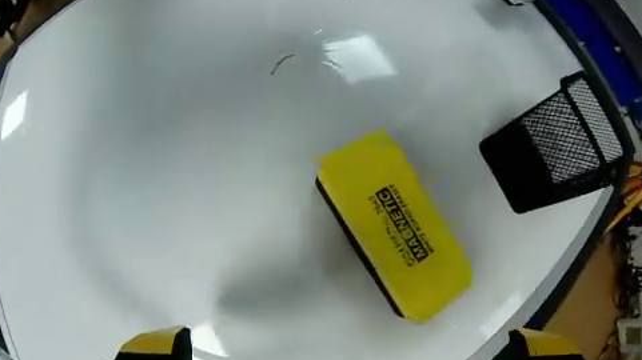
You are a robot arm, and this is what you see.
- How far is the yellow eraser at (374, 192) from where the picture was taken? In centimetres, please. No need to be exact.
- approximately 15 cm
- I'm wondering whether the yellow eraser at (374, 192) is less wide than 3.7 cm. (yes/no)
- no
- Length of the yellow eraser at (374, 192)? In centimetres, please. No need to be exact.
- approximately 11 cm
